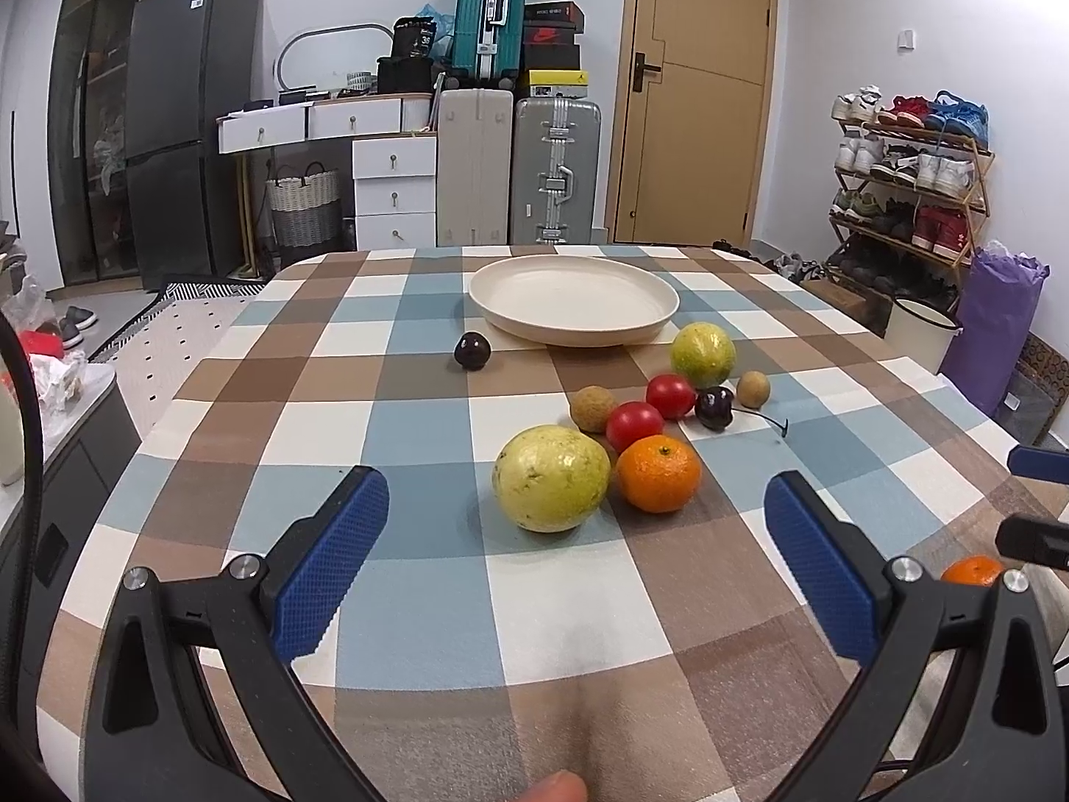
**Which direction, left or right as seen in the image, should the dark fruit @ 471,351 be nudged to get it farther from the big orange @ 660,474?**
left

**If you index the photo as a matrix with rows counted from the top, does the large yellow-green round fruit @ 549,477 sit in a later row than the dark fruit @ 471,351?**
yes

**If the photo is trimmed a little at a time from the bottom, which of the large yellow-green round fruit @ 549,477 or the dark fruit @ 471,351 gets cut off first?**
the large yellow-green round fruit

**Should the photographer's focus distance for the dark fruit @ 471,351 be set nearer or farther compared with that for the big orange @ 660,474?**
farther

